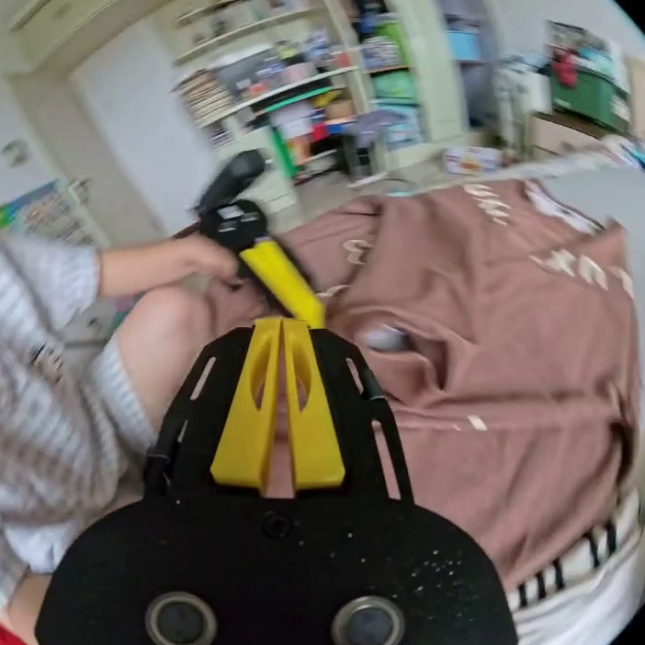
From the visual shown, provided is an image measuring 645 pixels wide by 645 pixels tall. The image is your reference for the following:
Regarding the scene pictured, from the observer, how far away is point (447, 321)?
322 mm

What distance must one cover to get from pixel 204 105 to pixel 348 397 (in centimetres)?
234.1

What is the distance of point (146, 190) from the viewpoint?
6.670 feet

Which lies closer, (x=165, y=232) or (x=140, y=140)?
(x=140, y=140)

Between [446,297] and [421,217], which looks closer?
[446,297]

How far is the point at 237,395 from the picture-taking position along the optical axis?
77 mm

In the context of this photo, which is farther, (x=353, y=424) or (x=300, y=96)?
(x=300, y=96)

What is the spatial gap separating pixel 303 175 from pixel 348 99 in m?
0.909

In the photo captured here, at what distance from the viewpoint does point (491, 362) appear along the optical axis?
10.71 inches

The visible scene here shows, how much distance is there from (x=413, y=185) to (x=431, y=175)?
23.5 centimetres

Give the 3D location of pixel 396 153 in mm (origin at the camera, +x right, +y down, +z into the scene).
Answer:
(692, -1437, 1965)

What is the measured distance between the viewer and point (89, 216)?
4.194 ft

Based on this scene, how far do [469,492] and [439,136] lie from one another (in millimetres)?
2729

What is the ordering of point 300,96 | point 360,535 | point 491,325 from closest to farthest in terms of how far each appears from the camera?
point 360,535, point 491,325, point 300,96

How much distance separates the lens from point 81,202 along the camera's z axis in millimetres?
1207

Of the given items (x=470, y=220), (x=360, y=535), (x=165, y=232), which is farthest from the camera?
(x=165, y=232)

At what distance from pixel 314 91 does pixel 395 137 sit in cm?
80.7

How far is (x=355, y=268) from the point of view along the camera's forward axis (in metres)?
0.445

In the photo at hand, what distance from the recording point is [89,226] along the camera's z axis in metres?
1.277

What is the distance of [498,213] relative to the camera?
444 mm

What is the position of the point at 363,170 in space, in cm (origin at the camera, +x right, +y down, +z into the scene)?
(38.0, -125.3, 196.7)

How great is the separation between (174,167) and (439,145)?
8.355 feet

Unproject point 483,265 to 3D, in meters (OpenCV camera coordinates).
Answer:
(0.256, -0.088, 0.368)
